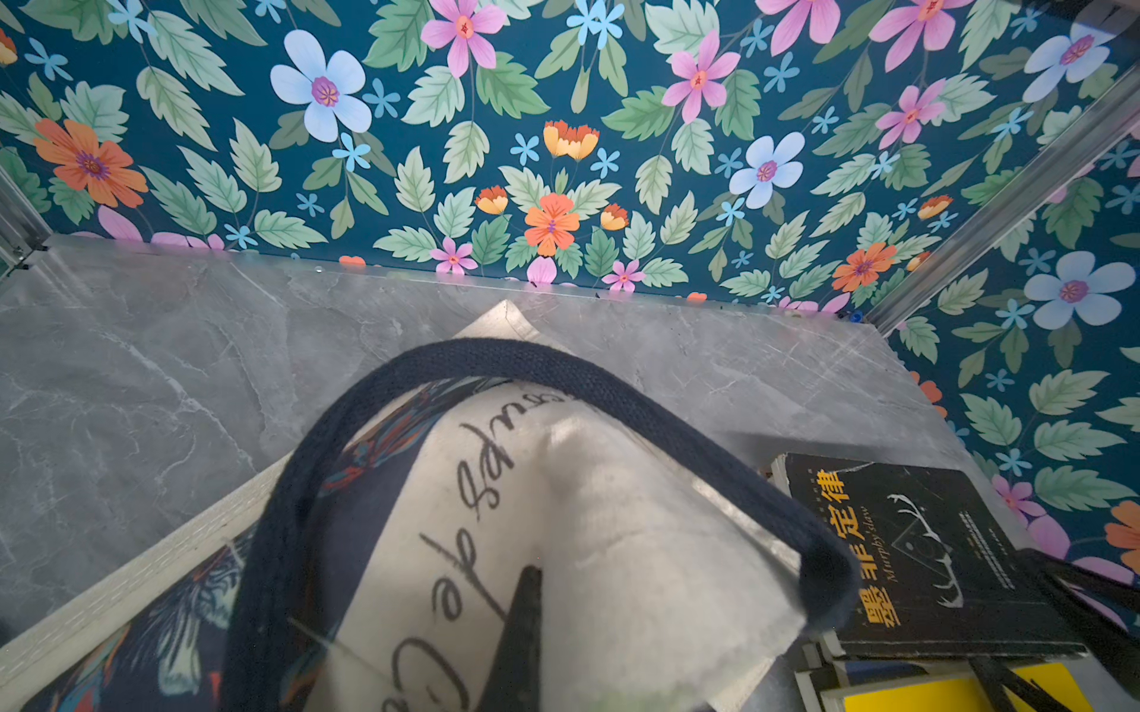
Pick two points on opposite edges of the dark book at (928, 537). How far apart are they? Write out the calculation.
Physical size ≈ 17.5 cm
Edge pixels: (928, 467), (928, 658)
Size in the image = 658 - 467 = 191 px
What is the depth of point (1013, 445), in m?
0.533
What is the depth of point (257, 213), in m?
0.473
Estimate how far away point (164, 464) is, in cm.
33.1
